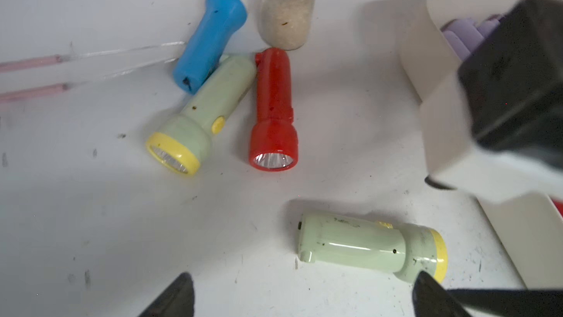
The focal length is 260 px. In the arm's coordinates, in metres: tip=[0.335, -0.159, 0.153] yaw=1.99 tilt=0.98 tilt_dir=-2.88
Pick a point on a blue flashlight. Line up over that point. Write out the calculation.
Blue flashlight: pixel (212, 37)
Where the gripper would land: (265, 283)
Error right in the picture: about -0.068 m
Error up in the picture: about 0.206 m
Picture right, in the arm's axes = (cos(yaw), sin(yaw)) = (cos(1.99), sin(1.99)) = (-0.407, 0.913)
Picture up, in the arm's axes = (-sin(yaw), cos(yaw)) = (-0.913, -0.407)
Move = error right * picture right + error up * picture up = -0.068 * (-0.407, 0.913) + 0.206 * (-0.913, -0.407) = (-0.160, -0.146) m
New position = tip + move = (0.335, -0.159) + (-0.160, -0.146) = (0.175, -0.305) m
Distance to move = sqrt((-0.160)^2 + (-0.146)^2) = 0.217 m
Lined up to begin with (within 0.02 m)? 0.217 >= 0.02, so no
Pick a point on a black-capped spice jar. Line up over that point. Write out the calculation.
Black-capped spice jar: pixel (291, 0)
Where the gripper would land: (265, 283)
Error right in the picture: about 0.006 m
Error up in the picture: about 0.240 m
Picture right, in the arm's axes = (cos(yaw), sin(yaw)) = (cos(1.99), sin(1.99)) = (-0.407, 0.913)
Picture up, in the arm's axes = (-sin(yaw), cos(yaw)) = (-0.913, -0.407)
Move = error right * picture right + error up * picture up = 0.006 * (-0.407, 0.913) + 0.240 * (-0.913, -0.407) = (-0.222, -0.092) m
New position = tip + move = (0.335, -0.159) + (-0.222, -0.092) = (0.113, -0.251) m
Distance to move = sqrt((-0.222)^2 + (-0.092)^2) = 0.240 m
Lined up to begin with (within 0.02 m)? 0.240 >= 0.02, so no
